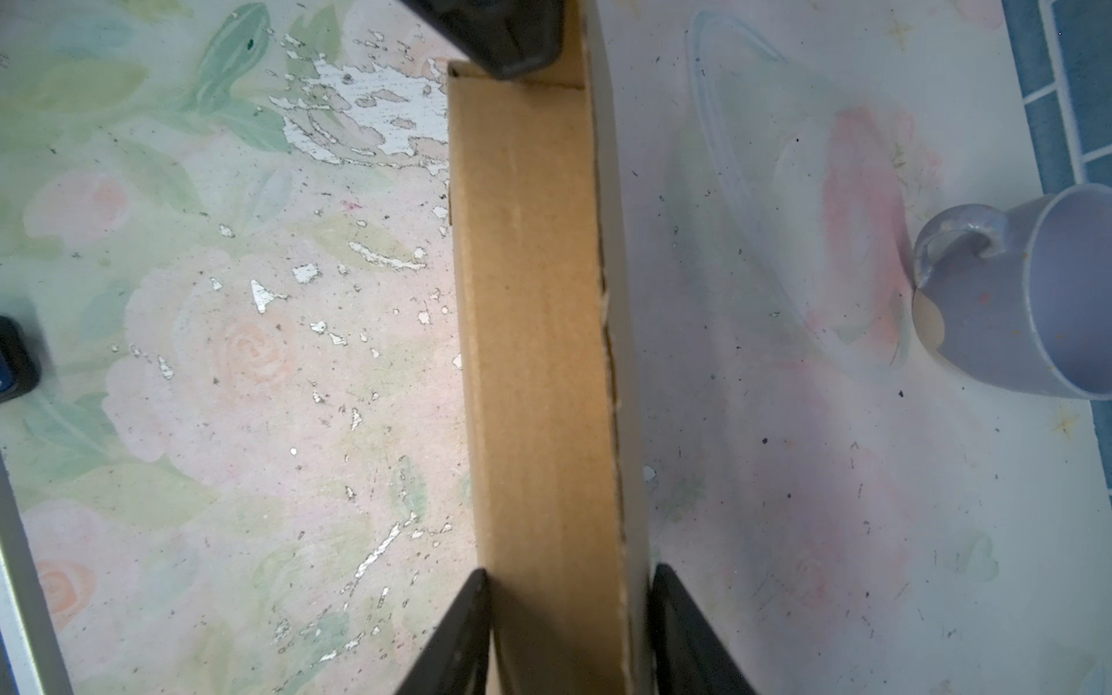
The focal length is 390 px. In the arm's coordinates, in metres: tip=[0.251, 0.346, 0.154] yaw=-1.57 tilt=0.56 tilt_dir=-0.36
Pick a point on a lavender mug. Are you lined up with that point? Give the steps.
Lavender mug: pixel (1013, 273)
Going straight down, the gripper lands at: (561, 587)
Offset right in the picture ~ 0.275 m
Offset up in the picture ~ 0.105 m
Picture right, in the arm's axes = (cos(yaw), sin(yaw)) = (cos(-1.57), sin(-1.57)) = (0.001, -1.000)
Picture up, in the arm's axes = (-sin(yaw), cos(yaw)) = (1.000, 0.001)
Move = offset right * picture right + offset up * picture up = 0.275 * (0.001, -1.000) + 0.105 * (1.000, 0.001) = (0.105, -0.275) m
New position = tip + move = (0.251, 0.346) + (0.105, -0.275) = (0.356, 0.071) m
Distance to move = sqrt(0.105**2 + (-0.275)**2) = 0.294 m
Lined up (within 0.02 m)? 0.294 >= 0.02, so no
